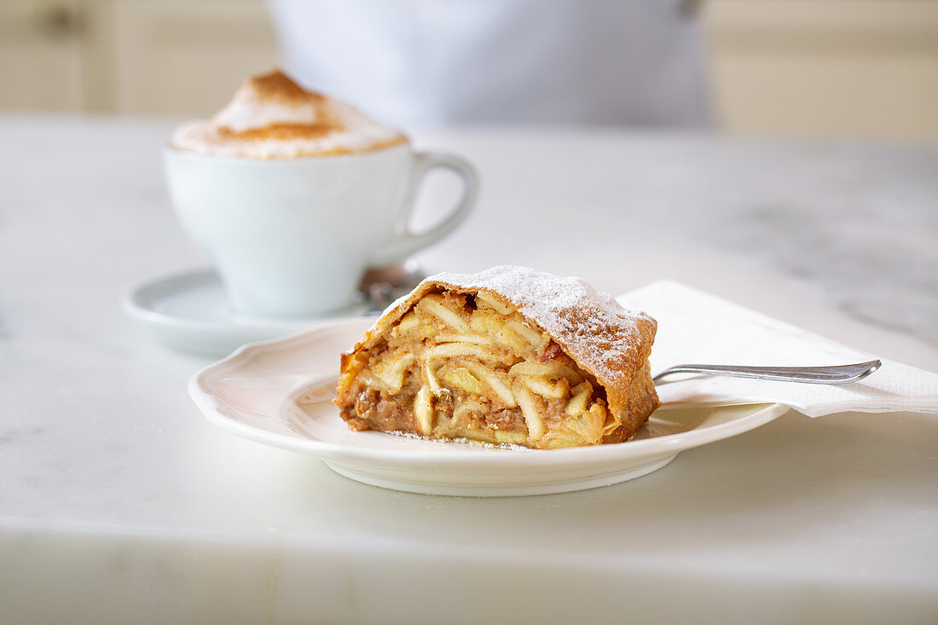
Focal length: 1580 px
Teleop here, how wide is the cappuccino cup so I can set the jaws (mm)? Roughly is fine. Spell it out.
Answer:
ninety-nine millimetres
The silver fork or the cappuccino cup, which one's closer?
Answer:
the silver fork
